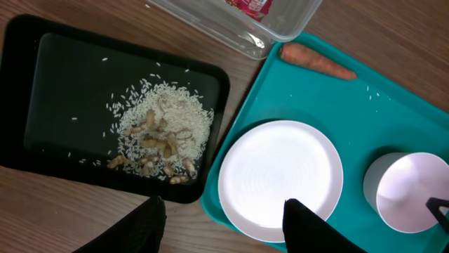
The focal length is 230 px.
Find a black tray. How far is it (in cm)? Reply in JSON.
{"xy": [63, 91], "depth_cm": 30.9}
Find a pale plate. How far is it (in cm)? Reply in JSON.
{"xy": [281, 178], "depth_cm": 34.7}
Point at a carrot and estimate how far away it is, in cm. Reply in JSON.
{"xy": [316, 62], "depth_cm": 30.9}
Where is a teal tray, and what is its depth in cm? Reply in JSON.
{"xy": [393, 120], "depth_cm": 35.5}
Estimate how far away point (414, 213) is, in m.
0.35
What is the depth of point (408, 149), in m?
0.36
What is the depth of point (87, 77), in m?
0.31
